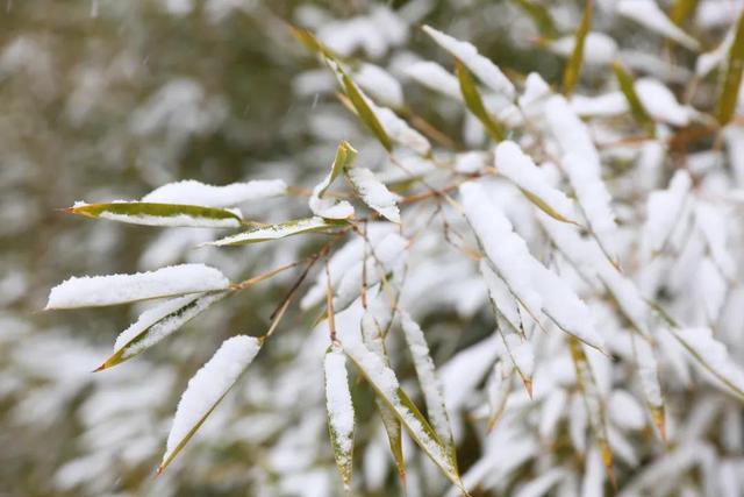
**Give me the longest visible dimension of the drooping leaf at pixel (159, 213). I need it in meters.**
It's about 0.073 m long.

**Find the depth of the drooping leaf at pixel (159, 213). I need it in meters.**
It's 0.404 m away.

